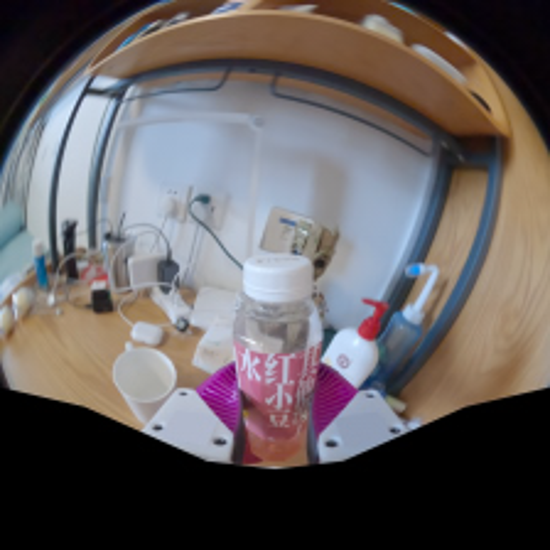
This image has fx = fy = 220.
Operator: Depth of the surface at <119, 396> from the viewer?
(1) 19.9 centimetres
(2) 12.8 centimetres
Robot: (1)
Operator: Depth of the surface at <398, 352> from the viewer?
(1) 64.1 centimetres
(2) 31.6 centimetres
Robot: (2)
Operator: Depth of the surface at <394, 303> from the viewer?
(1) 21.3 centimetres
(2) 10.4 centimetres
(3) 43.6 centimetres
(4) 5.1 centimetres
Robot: (3)
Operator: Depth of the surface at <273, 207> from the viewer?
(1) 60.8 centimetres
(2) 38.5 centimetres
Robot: (2)
